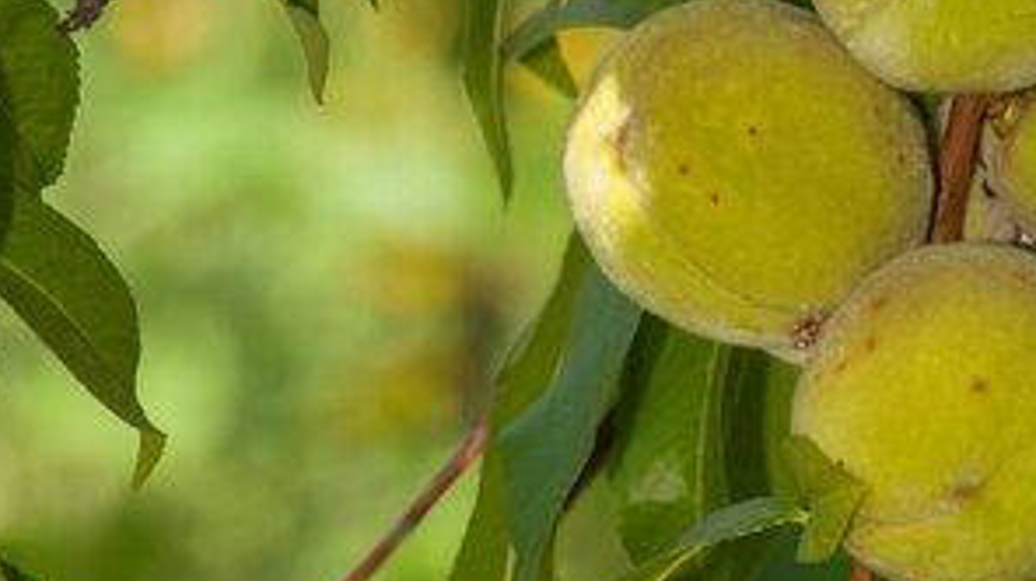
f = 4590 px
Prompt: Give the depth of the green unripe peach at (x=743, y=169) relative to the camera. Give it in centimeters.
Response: I'd say 62.5 cm.

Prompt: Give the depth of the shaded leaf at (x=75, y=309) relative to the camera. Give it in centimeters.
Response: I'd say 64.6 cm.

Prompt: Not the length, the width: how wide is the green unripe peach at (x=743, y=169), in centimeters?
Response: Something like 5.0 cm.

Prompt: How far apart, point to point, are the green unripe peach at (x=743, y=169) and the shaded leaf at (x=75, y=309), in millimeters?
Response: They're about 98 mm apart.

